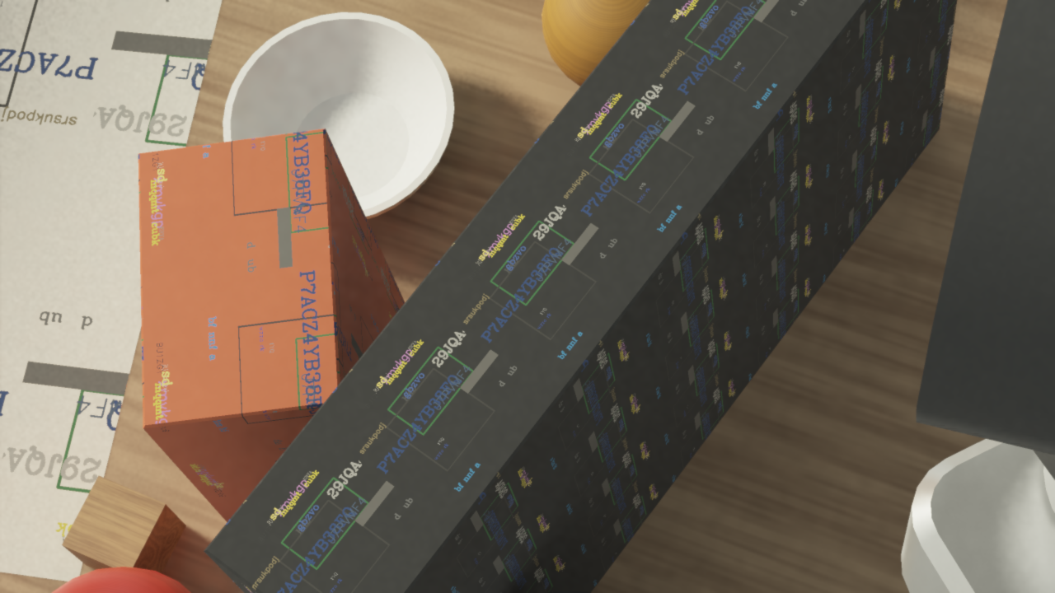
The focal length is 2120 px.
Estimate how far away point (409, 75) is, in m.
0.88
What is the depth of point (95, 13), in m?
0.92
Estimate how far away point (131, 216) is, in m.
0.88
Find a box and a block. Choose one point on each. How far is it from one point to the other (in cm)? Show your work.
Box: pixel (250, 301), depth: about 67.5 cm
Block: pixel (123, 529), depth: about 79.9 cm
Gap in the image plane: about 10.8 cm
Depth gap = 79.9 - 67.5 = 12.4 cm
Straight-line distance = sqrt(gap in the image plane^2 + depth gap^2) = sqrt(10.8^2 + 12.4^2) = 16.4 cm
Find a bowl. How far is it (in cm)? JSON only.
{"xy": [353, 97], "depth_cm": 88.6}
